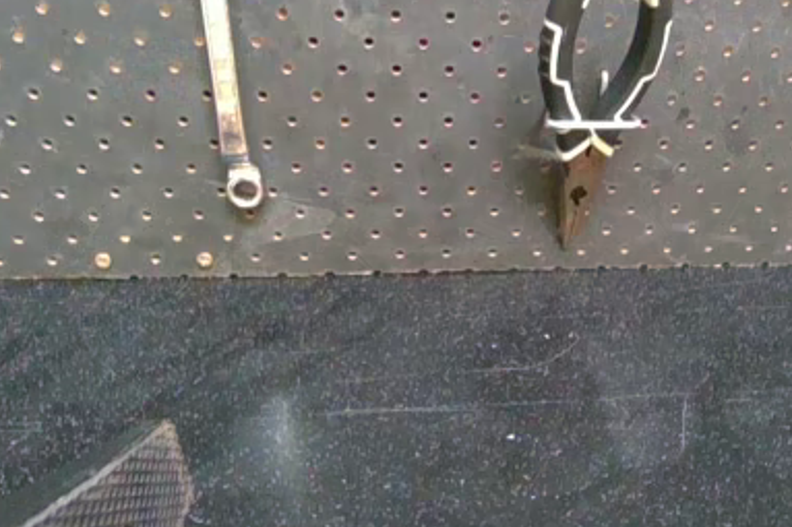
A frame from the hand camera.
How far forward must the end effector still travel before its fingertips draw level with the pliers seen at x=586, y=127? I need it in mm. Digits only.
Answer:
231
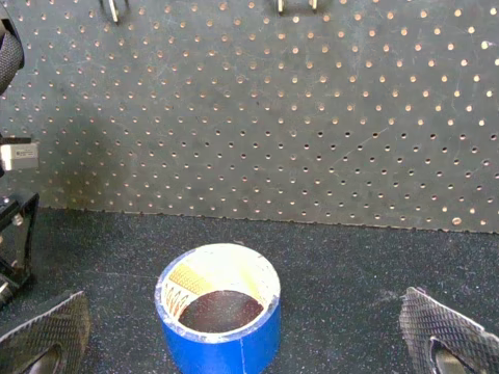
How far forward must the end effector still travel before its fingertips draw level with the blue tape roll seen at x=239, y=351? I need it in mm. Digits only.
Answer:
68
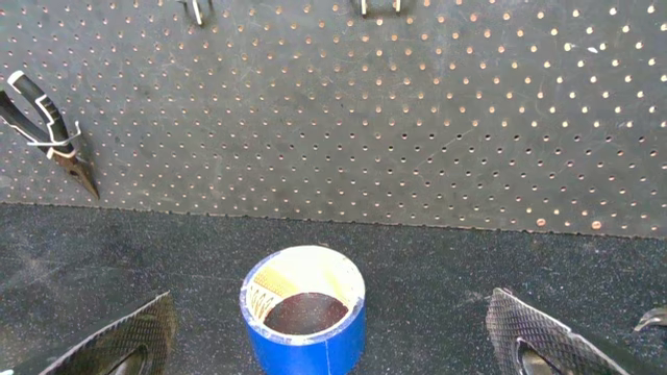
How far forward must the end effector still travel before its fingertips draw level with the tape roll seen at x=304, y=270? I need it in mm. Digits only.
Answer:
151
